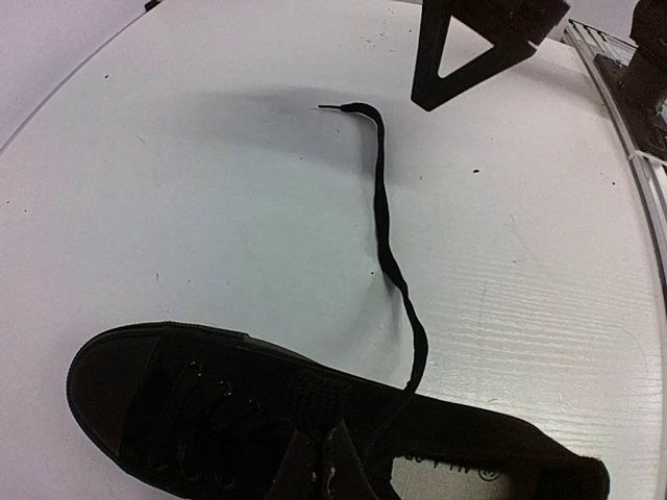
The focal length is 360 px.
please estimate depth for the shoe at <210, 407>
132mm, roughly.

What's the distance from my viewpoint to the point at <504, 319>?
Approximately 193mm.

I'm wondering how far the point at <504, 319> is from the shoe at <210, 407>.
~170mm

Judge whether the point at <590, 14> lies more than 200mm away from the camera. (yes/no)
yes

The point at <448, 297> vs the point at <472, 415>, which is nearer the lens?
It's the point at <472, 415>.

Looking at this photo, what's the depth of the point at <578, 114>?
The depth is 298mm.

Distance of the point at <217, 164> from camera < 590mm? (yes/no)
yes

Give the depth of the point at <388, 332> relative to the camera.
It's roughly 193mm from the lens.

